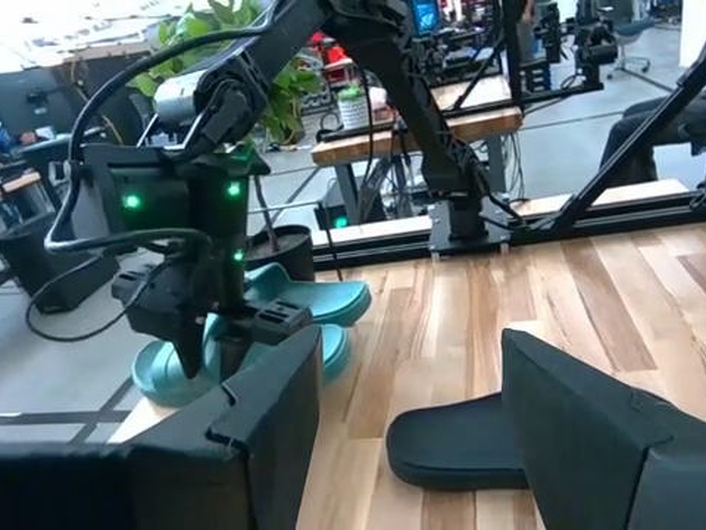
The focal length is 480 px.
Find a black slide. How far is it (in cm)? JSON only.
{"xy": [452, 440], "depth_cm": 42.0}
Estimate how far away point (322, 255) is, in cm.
90.6
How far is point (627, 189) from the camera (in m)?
0.854
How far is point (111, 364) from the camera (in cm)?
271.5
